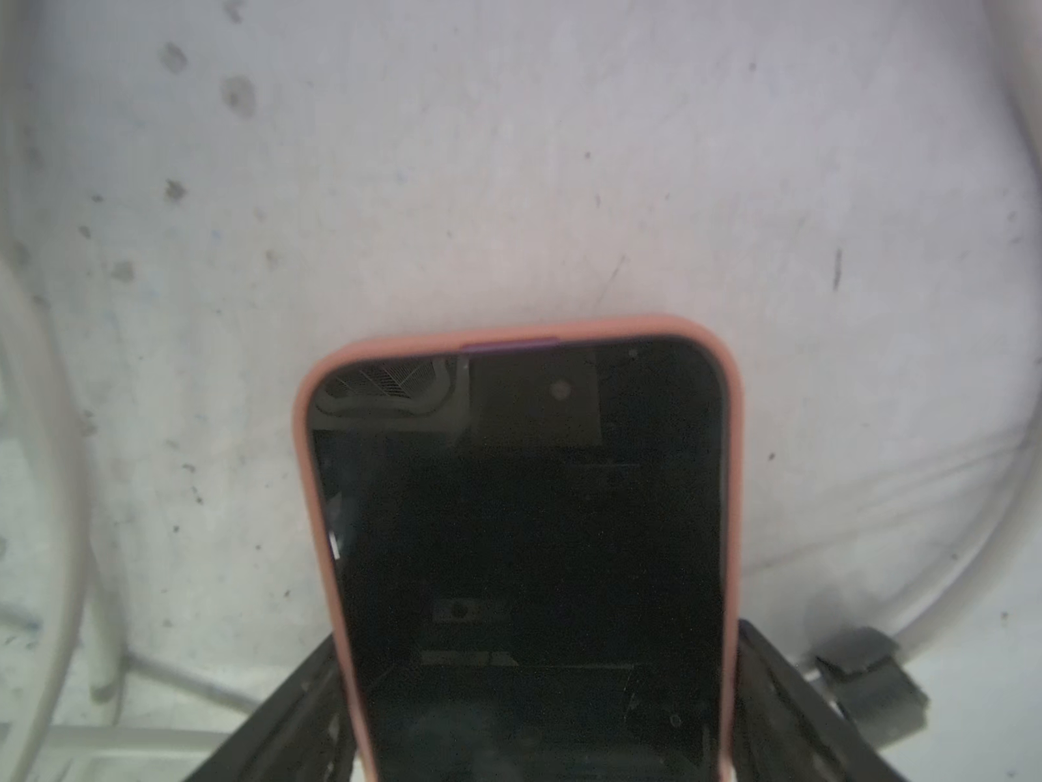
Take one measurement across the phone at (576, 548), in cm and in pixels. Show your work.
True span ≈ 7.0 cm
Edge pixels: (317, 552), (738, 547)
Apparent span = sqrt((738 - 317)^2 + (552 - 547)^2) = 421 px
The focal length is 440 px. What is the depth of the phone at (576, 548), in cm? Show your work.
Distance = focal length * true span / apparent span = 440 * 7.0 / 421 = 7.3 cm
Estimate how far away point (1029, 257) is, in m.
0.072
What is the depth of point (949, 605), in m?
0.091
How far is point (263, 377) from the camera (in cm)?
7.6
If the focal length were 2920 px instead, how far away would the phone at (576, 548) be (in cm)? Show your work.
Distance = focal length * true span / apparent span = 2920 * 7.0 / 421 = 48.6 cm
